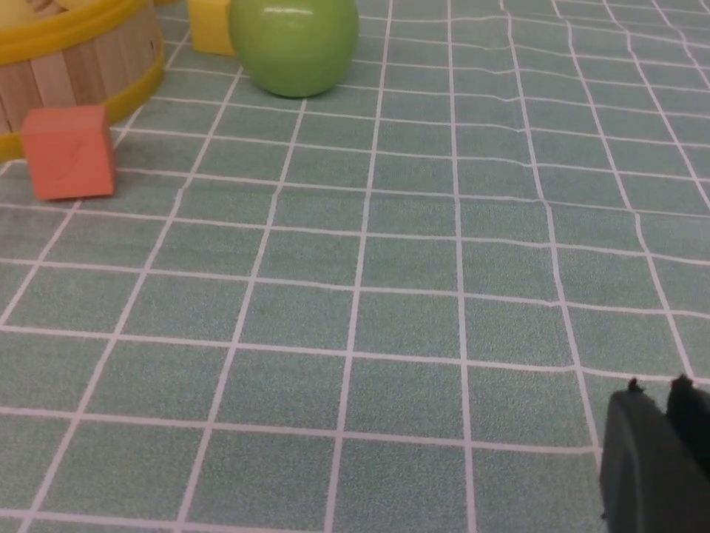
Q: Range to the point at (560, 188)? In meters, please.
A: 0.372
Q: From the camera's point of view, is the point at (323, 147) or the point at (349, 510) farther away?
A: point at (323, 147)
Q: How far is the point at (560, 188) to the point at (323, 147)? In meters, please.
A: 0.139
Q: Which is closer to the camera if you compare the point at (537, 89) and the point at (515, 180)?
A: point at (515, 180)
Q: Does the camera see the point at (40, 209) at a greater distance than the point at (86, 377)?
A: yes
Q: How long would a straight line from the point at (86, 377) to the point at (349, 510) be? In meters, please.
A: 0.123
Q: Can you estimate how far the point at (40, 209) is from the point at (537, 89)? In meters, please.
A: 0.328
